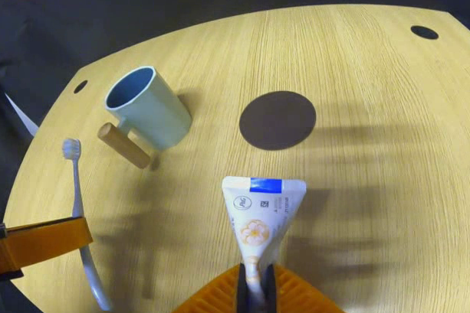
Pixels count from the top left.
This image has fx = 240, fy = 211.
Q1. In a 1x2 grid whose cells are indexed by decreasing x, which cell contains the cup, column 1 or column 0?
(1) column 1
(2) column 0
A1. 1

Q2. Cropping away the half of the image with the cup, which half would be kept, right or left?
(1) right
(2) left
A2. 1

